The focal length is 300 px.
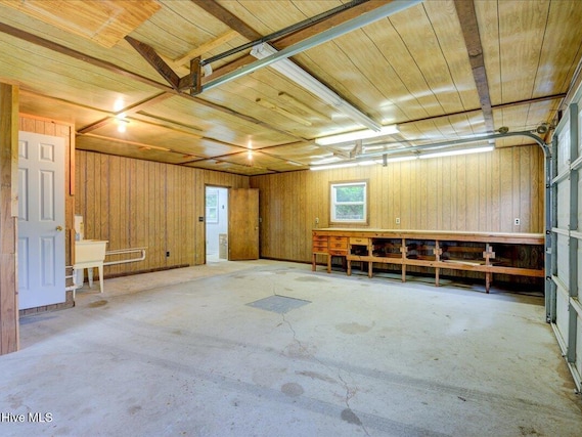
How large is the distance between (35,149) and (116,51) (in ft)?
7.23

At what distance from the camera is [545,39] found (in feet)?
7.09

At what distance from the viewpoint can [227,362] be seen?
2.46 m

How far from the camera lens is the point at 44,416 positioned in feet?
5.91

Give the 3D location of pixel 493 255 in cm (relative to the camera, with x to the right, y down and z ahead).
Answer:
(319, 58, 477)

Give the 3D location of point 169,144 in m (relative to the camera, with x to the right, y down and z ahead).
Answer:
(-2.14, -1.29, 5.23)

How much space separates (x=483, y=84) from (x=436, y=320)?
100 inches

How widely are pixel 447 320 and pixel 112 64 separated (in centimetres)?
429

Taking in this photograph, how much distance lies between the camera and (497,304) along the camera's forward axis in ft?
13.8

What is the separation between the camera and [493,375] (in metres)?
2.32

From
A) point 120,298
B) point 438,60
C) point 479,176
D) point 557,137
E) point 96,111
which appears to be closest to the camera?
point 438,60

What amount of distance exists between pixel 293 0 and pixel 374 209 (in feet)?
18.1

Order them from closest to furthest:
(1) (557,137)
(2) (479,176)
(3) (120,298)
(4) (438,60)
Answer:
(4) (438,60) → (1) (557,137) → (3) (120,298) → (2) (479,176)

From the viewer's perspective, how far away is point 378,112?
145 inches

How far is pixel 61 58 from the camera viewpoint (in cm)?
242

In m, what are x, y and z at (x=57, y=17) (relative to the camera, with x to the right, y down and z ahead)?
(-1.34, -1.15, 1.70)

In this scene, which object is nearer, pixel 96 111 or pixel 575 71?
pixel 575 71

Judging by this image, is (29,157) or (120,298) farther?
(120,298)

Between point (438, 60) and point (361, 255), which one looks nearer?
point (438, 60)

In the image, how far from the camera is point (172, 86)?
2.66 metres

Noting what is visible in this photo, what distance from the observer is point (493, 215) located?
554 centimetres

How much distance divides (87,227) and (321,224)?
5079 millimetres

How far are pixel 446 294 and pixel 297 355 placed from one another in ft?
10.6
